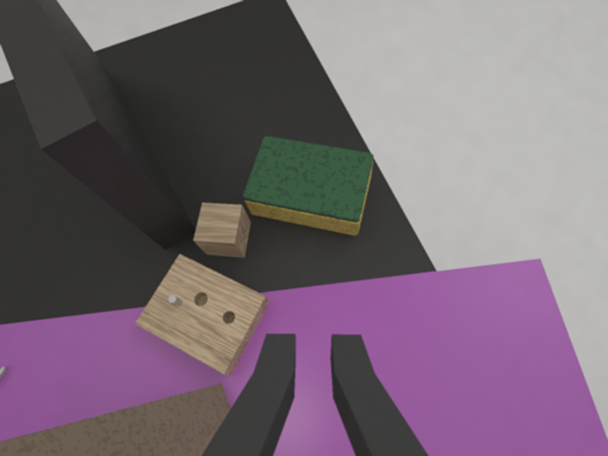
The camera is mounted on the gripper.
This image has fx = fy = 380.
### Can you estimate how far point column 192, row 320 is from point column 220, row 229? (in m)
0.082 meters

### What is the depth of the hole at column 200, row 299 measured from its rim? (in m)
0.012 meters

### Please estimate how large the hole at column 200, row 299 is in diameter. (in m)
0.012 meters

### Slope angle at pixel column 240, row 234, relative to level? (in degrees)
89°

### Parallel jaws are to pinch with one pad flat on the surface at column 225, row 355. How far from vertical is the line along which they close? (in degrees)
0°

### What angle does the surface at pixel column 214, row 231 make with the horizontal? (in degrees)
0°

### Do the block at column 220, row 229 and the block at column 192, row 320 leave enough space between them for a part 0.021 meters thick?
no

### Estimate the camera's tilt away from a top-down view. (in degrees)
24°

